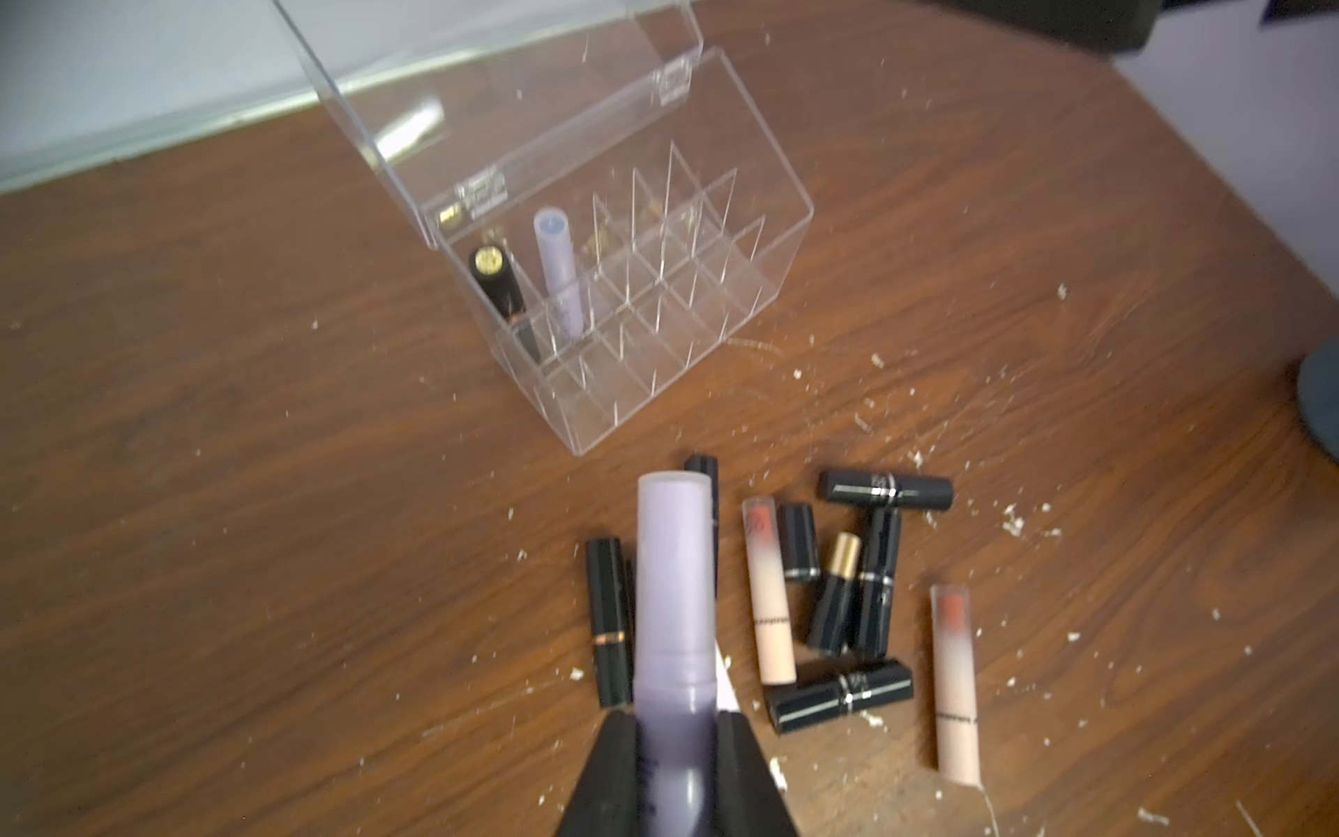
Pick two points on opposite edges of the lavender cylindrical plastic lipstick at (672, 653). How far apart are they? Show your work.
Real size ≈ 1.4 cm
Opposite edges: (634, 653), (715, 653)
Size in pixels = 715 - 634 = 81 px
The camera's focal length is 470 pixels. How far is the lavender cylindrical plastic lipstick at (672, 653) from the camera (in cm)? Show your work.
Depth = focal length × real size / size in pixels = 470 × 1.4 / 81 = 8.1 cm
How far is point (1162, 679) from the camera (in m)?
0.28
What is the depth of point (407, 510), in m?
0.27
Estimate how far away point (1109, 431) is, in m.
0.33
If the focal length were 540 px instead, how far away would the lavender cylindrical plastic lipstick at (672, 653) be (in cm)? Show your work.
Depth = focal length × real size / size in pixels = 540 × 1.4 / 81 = 9.3 cm
